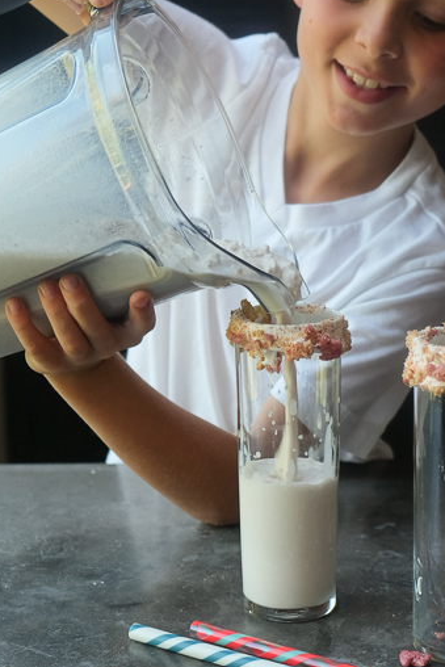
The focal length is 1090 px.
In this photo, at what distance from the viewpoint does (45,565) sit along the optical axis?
91cm

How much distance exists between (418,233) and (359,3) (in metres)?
0.26

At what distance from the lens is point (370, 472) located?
1150 mm

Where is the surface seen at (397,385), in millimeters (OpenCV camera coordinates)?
(187, 56, 1168)

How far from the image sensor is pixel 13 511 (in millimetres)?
1042

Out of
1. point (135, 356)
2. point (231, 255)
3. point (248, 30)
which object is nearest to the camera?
point (231, 255)

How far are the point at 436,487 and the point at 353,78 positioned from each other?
56 centimetres

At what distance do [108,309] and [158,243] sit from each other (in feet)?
0.37

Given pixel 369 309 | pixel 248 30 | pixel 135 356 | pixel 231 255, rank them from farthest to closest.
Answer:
pixel 248 30 > pixel 135 356 > pixel 369 309 > pixel 231 255

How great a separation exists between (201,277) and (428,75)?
49cm

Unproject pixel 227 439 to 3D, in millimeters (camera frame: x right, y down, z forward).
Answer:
(5, 101, 1043)

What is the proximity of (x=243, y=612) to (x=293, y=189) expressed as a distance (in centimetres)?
64

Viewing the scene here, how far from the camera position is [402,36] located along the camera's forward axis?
1.10 m

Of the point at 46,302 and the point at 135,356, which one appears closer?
the point at 46,302

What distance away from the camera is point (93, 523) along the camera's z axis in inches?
39.7

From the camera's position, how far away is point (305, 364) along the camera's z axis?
0.79 meters

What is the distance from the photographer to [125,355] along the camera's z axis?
1.81 m

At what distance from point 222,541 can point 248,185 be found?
0.31 metres

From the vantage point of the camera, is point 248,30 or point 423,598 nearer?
point 423,598

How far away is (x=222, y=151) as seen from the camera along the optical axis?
0.93 metres

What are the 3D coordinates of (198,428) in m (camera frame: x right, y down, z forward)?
(-0.02, 0.09, 1.03)

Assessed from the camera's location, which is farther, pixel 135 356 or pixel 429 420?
pixel 135 356

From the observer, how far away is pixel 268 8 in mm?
2230
